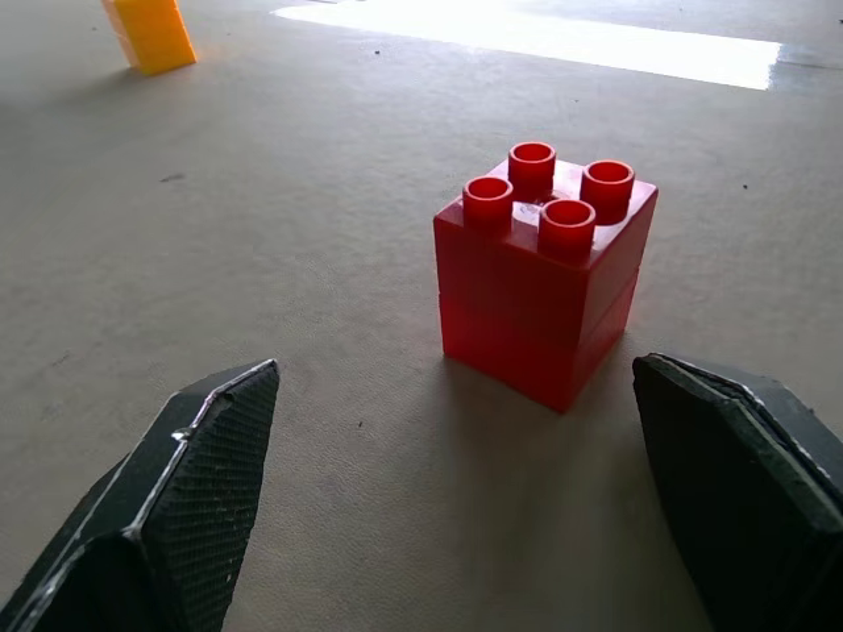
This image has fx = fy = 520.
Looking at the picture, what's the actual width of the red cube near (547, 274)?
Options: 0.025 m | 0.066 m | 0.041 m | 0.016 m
0.041 m

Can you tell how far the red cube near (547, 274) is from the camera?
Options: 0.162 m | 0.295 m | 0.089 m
0.089 m

